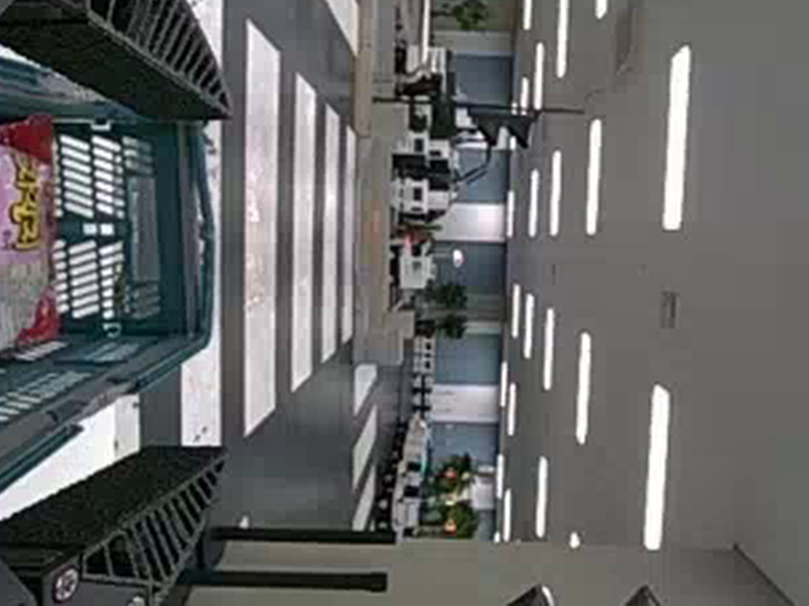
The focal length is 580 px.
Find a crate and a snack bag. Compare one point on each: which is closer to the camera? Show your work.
Crate: pixel (132, 252), depth ~ 49.6 cm
Snack bag: pixel (12, 319), depth ~ 41.5 cm
Comparison: 41.5 < 49.6
Answer: snack bag
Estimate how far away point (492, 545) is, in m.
3.040
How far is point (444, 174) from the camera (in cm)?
982.5
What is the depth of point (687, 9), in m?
4.054
